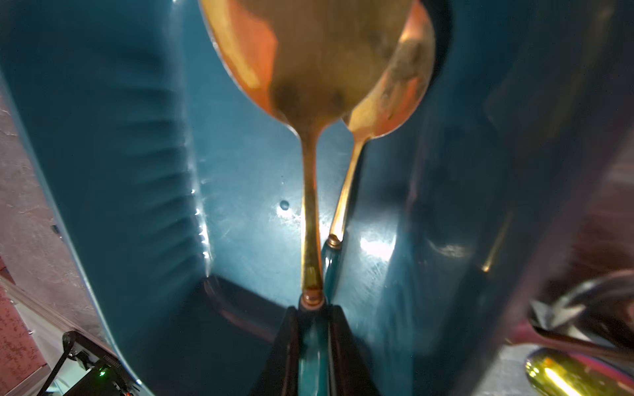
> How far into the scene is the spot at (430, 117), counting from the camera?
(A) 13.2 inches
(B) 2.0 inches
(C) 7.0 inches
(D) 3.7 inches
(D) 3.7 inches
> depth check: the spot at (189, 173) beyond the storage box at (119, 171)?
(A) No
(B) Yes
(B) Yes
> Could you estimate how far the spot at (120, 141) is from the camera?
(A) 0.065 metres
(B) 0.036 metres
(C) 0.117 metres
(C) 0.117 metres
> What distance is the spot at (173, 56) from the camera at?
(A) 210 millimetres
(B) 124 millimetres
(B) 124 millimetres
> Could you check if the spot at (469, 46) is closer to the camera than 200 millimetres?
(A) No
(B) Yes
(B) Yes
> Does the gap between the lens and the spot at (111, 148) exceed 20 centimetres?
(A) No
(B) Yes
(A) No
